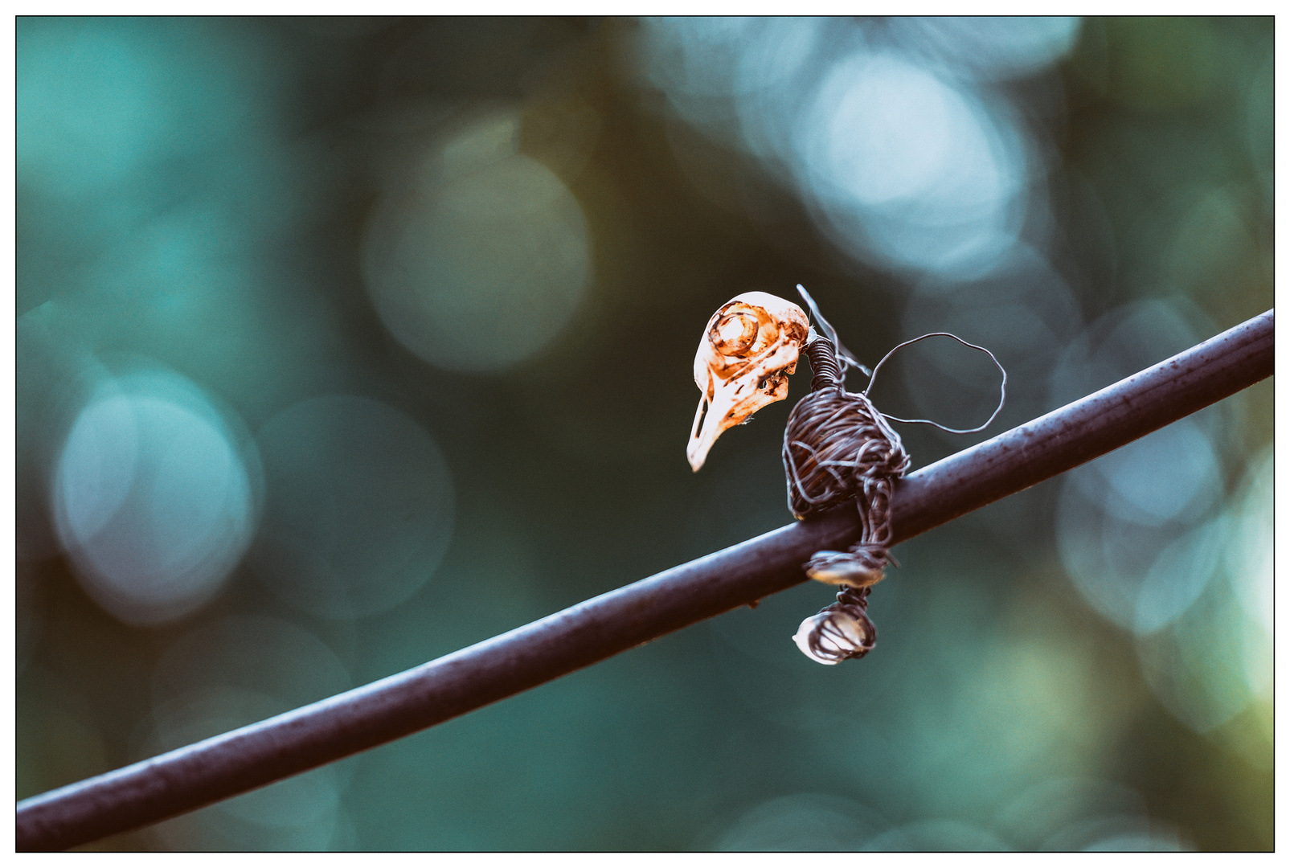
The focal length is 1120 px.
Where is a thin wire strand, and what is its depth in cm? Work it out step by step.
Position in the image: (833, 337)
Endpoints: (797, 284), (866, 375)
Apparent size = √((866 - 797)² + (375 - 284)²) = 114 px
Physical size ≈ 2.1 cm
Distance from the camera = focal length · physical size / apparent size = 1120 · 2.1 / 114 = 20.6 cm
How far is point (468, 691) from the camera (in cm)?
15.5
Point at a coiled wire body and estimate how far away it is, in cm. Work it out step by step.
Position in the image: (837, 477)
Endpoints: (827, 338), (850, 658)
Apparent size = √((850 - 827)² + (658 - 338)²) = 321 px
Physical size ≈ 4.9 cm
Distance from the camera = focal length · physical size / apparent size = 1120 · 4.9 / 321 = 17.1 cm
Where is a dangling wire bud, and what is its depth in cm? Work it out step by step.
Position in the image: (839, 629)
Endpoints: (805, 654), (868, 595)
Apparent size = √((868 - 805)² + (654 - 595)²) = 86 px
Physical size ≈ 1.3 cm
Distance from the camera = focal length · physical size / apparent size = 1120 · 1.3 / 86 = 16.9 cm
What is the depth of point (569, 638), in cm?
15.6
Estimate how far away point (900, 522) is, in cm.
16.3
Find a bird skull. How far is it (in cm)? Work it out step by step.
Position in the image: (743, 364)
Endpoints: (690, 466), (780, 298)
Apparent size = √((780 - 690)² + (466 - 298)²) = 191 px
Physical size ≈ 3.3 cm
Distance from the camera = focal length · physical size / apparent size = 1120 · 3.3 / 191 = 19.4 cm
